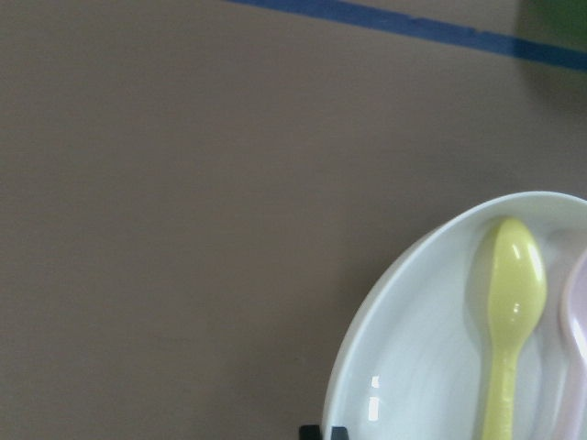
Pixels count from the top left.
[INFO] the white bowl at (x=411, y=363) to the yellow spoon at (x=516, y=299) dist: 5.3 cm
